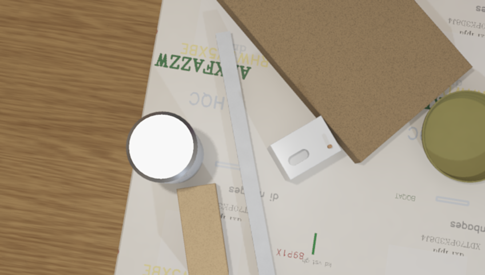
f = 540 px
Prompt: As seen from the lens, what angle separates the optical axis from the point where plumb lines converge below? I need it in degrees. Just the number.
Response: 5

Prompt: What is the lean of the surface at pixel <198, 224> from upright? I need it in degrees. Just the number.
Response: 90

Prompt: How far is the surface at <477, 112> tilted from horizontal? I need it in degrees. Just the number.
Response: 0

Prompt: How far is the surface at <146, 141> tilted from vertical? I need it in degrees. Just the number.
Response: 90

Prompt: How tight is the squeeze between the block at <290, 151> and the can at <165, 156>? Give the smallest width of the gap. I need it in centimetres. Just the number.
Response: 7

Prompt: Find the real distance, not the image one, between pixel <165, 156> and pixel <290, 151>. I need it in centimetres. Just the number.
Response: 14

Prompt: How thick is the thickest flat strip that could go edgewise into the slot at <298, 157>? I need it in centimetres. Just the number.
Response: 1

